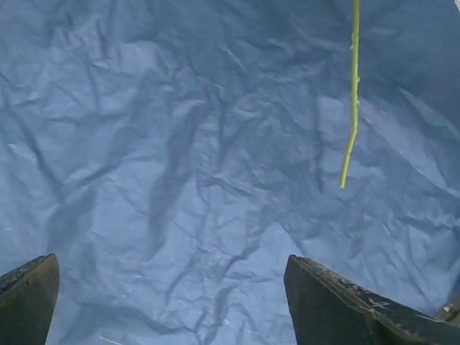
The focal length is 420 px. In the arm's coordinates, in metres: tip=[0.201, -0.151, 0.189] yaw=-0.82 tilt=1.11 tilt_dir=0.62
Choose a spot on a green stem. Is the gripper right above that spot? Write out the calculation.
Green stem: at (354, 95)
Spot straight below the gripper: (110, 288)
Gap right in the picture ~ 0.230 m
Gap up in the picture ~ 0.190 m
Picture right, in the arm's axes = (cos(yaw), sin(yaw)) = (cos(-0.82), sin(-0.82)) = (0.682, -0.731)
Picture up, in the arm's axes = (-sin(yaw), cos(yaw)) = (0.731, 0.682)
Move = gap right * picture right + gap up * picture up = 0.230 * (0.682, -0.731) + 0.190 * (0.731, 0.682) = (0.296, -0.039) m
Target = tip + move = (0.201, -0.151) + (0.296, -0.039) = (0.497, -0.190) m
Distance to move = sqrt(0.296**2 + (-0.039)**2) = 0.299 m
Lined up (within 0.02 m)? 0.299 >= 0.02, so no
